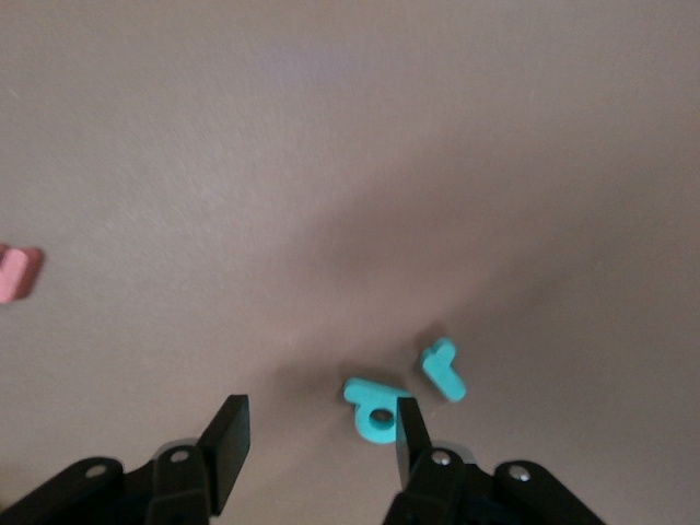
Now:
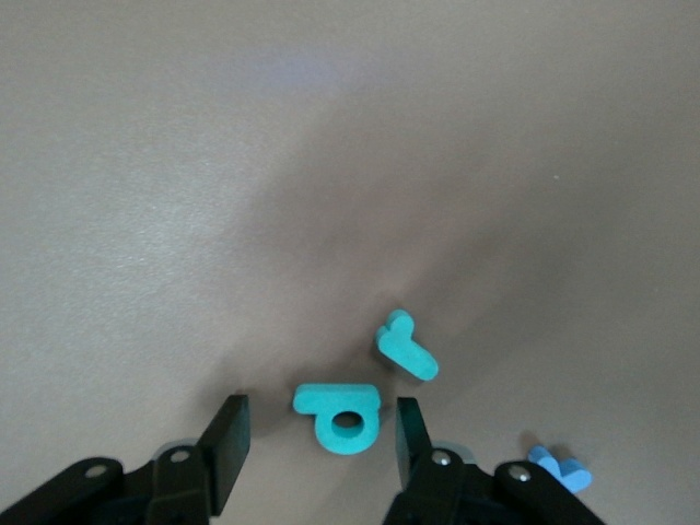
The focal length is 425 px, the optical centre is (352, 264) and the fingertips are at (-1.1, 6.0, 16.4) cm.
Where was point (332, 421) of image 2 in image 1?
[370, 413]
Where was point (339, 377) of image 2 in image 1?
[384, 380]
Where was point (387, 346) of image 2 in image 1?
[429, 366]
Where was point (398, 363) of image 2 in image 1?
[434, 381]
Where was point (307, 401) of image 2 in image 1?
[355, 393]
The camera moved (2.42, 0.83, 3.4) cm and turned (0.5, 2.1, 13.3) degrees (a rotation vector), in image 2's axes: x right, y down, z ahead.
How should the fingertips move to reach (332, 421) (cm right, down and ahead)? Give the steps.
Same point in image 1: (370, 413)
Lens distortion: small
Without the rotation = (370, 413) rotated by (-0.5, -2.1, -13.3) degrees = (389, 410)
Shift in x = 389 - 332 = 57 px
Pixels from centre = 389 - 352 = 37 px
Depth = (focal length * move right - pixels from centre * move ahead) / shift = (425 * 2.42 - 37 * 3.4) / 57 = (1028.5 - 125.8) / 57 = 902.7 / 57 = 15.8 cm
Right of the camera = (x - centre x) * depth / focal length = (332 - 352) * 15.8 / 425 = -0.7 cm
Down from the camera = (y - centre y) * depth / focal length = (421 - 264) * 15.8 / 425 = 5.8 cm
From the fingertips = (right, down, depth) - fingertips = (-0.7, 5.8, 15.8) - (-1.1, 6.0, 16.4) = (0.4, -0.2, -0.6) cm
Between the fingers? yes
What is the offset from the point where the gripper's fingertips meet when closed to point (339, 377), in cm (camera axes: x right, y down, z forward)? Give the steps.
Same point in image 1: (384, 380)
Lens distortion: small
Without the rotation = (384, 380) rotated by (-0.5, -2.1, -13.3) degrees = (395, 375)
Shift in x = 395 - 339 = 56 px
Pixels from centre = 395 - 352 = 43 px
Depth = (focal length * move right - pixels from centre * move ahead) / shift = (425 * 2.42 - 43 * 3.4) / 56 = (1028.5 - 146.2) / 56 = 882.3 / 56 = 15.8 cm
Right of the camera = (x - centre x) * depth / focal length = (339 - 352) * 15.8 / 425 = -0.5 cm
Down from the camera = (y - centre y) * depth / focal length = (377 - 264) * 15.8 / 425 = 4.2 cm
From the fingertips = (right, down, depth) - fingertips = (-0.5, 4.2, 15.8) - (-1.1, 6.0, 16.4) = (0.6, -1.8, -0.6) cm
Between the fingers? maybe
